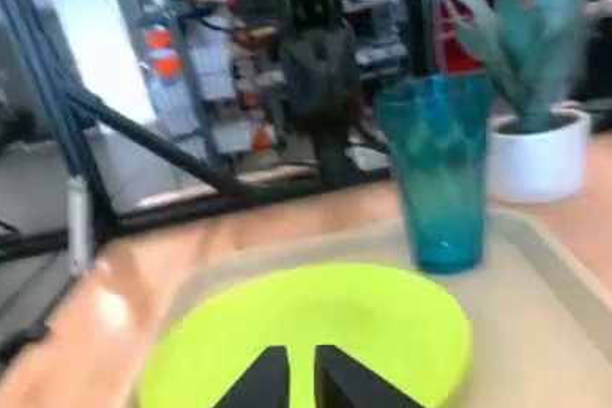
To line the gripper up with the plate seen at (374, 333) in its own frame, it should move 81 millimeters to the right and 113 millimeters down.
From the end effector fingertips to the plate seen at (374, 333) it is 276 millimeters.
